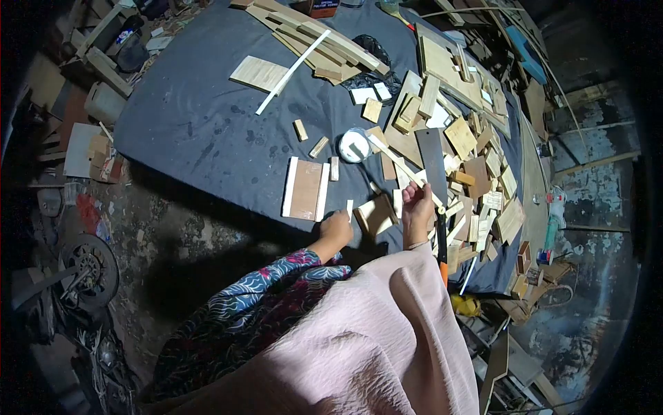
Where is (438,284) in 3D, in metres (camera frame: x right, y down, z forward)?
(0.236, 0.155, 0.370)

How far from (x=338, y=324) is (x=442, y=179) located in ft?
1.888

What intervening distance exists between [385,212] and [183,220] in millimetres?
1231

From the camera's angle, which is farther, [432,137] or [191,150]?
[432,137]

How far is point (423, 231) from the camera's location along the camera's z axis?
1.356 feet

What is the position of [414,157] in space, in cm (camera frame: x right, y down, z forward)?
(28.6, -16.3, 61.3)

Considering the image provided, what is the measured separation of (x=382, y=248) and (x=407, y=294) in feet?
0.959

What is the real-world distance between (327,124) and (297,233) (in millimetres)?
827

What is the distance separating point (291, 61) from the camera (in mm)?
532

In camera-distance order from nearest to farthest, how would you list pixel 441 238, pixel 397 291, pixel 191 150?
pixel 397 291, pixel 191 150, pixel 441 238

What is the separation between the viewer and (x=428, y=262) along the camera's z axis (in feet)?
1.253

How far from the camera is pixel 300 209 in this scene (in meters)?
0.546

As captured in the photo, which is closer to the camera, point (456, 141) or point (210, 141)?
point (210, 141)

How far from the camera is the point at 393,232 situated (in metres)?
0.602

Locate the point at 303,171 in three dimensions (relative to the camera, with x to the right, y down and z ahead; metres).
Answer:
(-0.052, -0.099, 0.548)

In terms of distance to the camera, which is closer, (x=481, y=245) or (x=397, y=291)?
(x=397, y=291)

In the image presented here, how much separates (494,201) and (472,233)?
17.3 centimetres

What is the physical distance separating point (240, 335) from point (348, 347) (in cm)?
11.8

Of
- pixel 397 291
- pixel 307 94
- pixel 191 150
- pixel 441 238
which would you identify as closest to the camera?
pixel 397 291

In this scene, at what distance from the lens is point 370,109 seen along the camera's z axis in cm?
58.5

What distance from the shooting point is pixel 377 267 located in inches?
15.16

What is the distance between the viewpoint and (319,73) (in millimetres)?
551

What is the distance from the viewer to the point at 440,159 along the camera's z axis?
1.940ft
